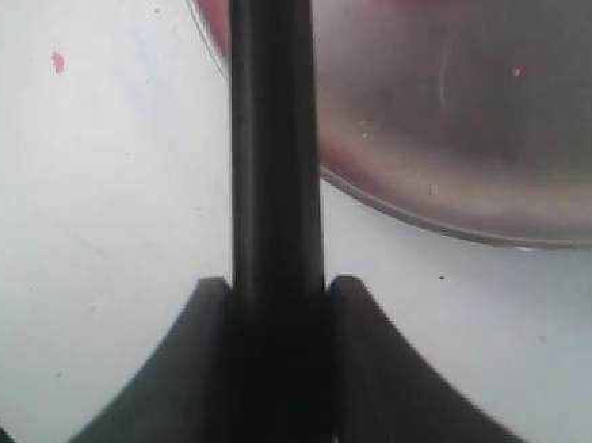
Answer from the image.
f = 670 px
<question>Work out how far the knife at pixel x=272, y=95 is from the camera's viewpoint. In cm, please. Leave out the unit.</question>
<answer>10.9</answer>
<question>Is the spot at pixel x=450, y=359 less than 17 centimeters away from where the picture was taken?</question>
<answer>Nope</answer>
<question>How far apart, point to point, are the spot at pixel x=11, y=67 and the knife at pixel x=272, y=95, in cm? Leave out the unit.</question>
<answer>20.4</answer>
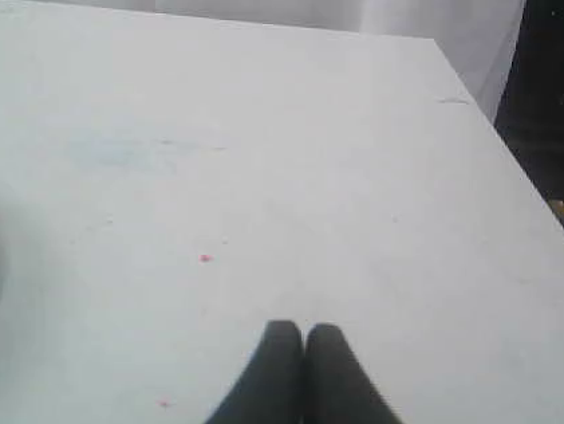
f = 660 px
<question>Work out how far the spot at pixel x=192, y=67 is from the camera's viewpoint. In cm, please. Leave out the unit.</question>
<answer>59.3</answer>
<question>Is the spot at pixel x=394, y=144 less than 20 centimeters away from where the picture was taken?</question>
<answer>Nope</answer>
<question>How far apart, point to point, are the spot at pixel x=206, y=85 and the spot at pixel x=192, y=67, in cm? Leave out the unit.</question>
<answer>3.5</answer>
